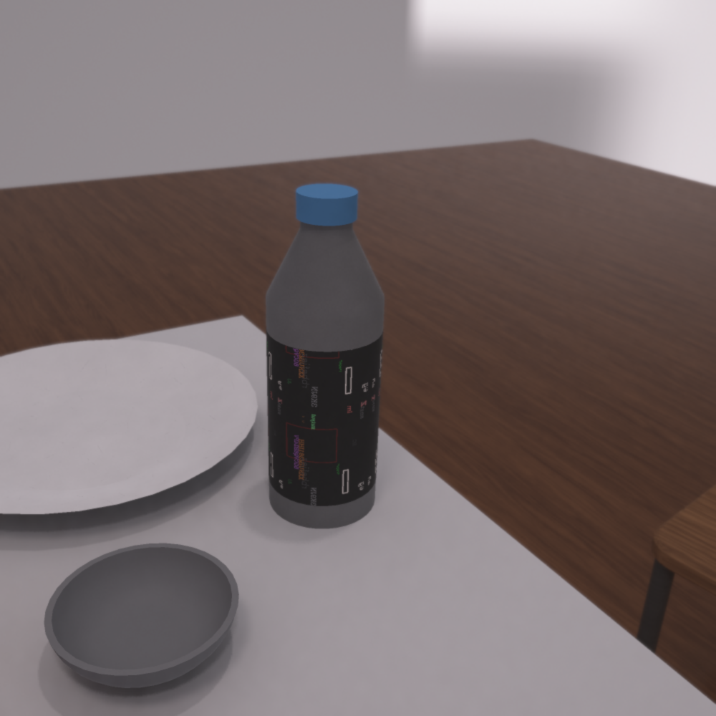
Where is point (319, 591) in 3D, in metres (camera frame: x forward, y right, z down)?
(0.401, -0.019, 0.114)

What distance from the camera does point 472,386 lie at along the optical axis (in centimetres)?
244.9

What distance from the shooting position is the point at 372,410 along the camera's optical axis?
43.1 cm

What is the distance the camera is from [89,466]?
19.14 inches

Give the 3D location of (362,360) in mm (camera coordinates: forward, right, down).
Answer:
(410, 2, 1)

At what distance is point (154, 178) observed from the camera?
466.3 centimetres

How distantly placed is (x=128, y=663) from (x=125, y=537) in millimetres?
94

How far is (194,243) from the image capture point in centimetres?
361.5

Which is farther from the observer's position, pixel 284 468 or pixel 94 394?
pixel 94 394

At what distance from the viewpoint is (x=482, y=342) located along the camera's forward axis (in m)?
2.741

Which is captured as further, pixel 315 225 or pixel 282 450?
pixel 282 450

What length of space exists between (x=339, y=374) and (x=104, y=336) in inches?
95.62

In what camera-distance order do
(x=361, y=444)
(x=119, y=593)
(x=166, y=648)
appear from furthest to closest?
(x=361, y=444) → (x=119, y=593) → (x=166, y=648)

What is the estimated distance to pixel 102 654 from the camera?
0.355m

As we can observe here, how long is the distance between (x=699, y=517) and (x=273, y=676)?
908 millimetres

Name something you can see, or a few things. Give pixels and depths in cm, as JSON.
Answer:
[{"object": "bottle", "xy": [323, 366], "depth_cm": 40.4}, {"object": "plate", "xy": [113, 422], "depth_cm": 53.4}]

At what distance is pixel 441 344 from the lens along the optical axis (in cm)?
271.4

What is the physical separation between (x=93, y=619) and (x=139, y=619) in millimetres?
20
